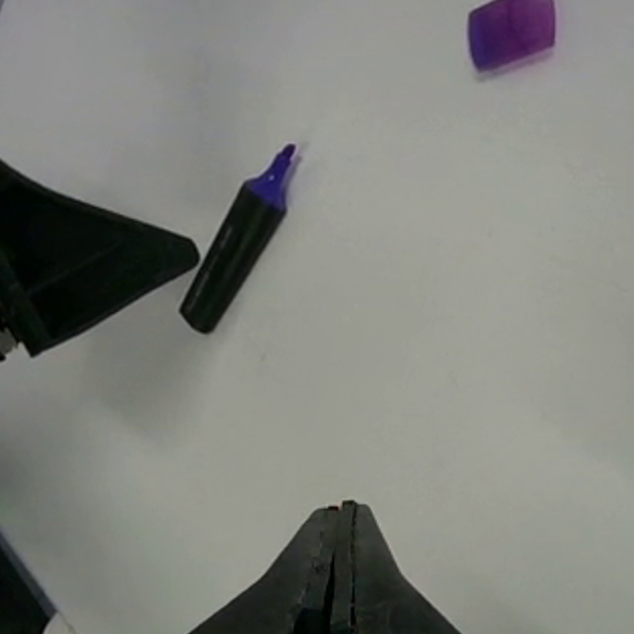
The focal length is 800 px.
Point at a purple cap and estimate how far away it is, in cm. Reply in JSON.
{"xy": [509, 29], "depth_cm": 29.3}
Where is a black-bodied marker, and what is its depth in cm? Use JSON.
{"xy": [256, 215], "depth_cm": 36.9}
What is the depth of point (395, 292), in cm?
32.8
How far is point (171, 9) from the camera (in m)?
0.46
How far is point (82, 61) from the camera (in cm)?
51.8
